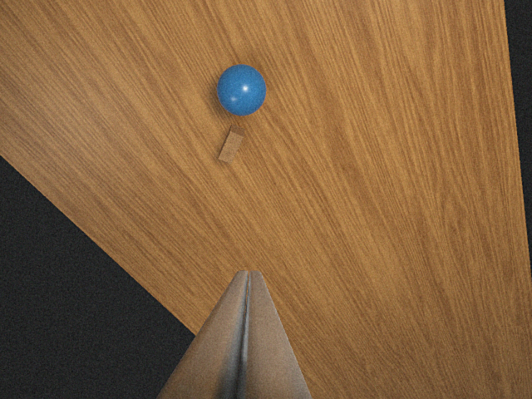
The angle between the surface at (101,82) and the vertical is 90°.
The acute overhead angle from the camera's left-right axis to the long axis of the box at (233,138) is 65°.
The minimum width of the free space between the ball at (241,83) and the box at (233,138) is 32 mm.
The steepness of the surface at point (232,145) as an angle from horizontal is 0°.
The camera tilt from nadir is 36°.
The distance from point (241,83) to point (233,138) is 98 mm.
